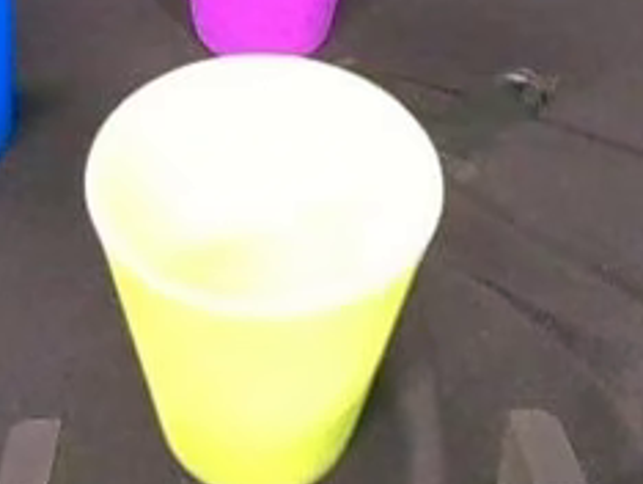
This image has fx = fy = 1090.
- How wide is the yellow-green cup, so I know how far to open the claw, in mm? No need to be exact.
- 59 mm, roughly.
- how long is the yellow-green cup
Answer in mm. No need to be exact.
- Maybe 84 mm.
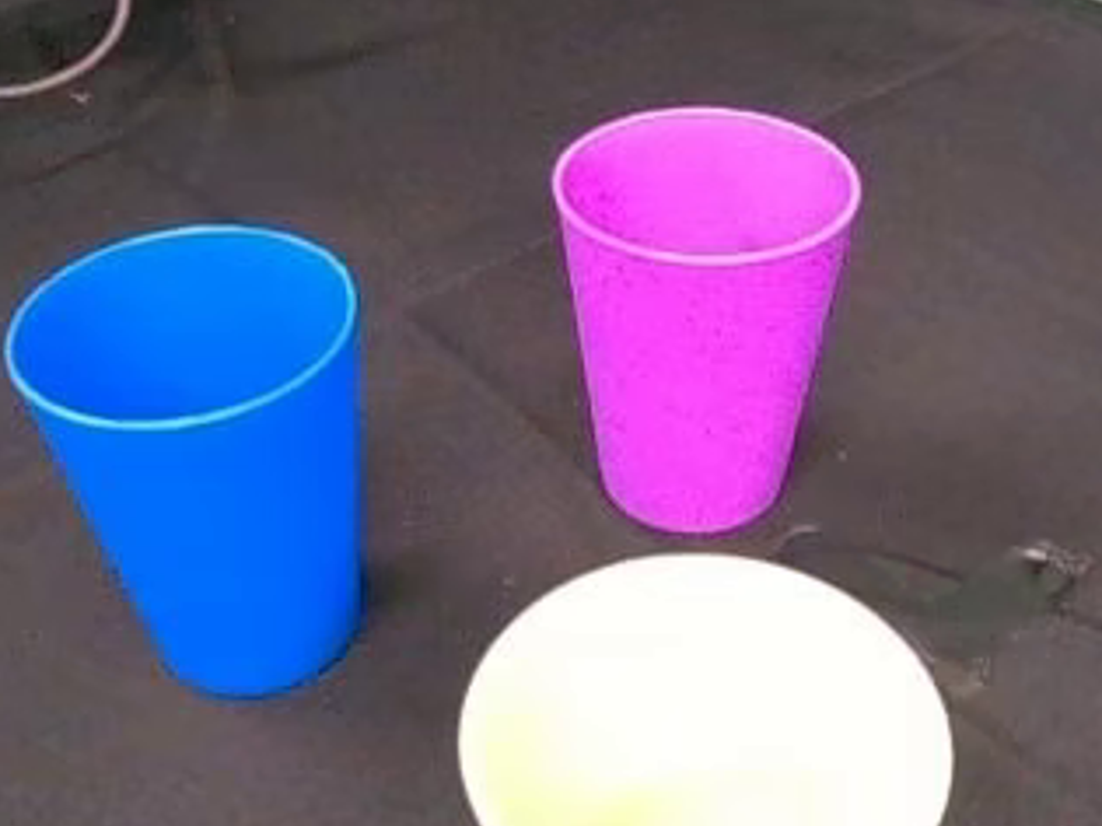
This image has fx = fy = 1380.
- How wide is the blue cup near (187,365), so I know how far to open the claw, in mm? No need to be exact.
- 56 mm, roughly.
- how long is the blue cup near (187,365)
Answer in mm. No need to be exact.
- Maybe 93 mm.
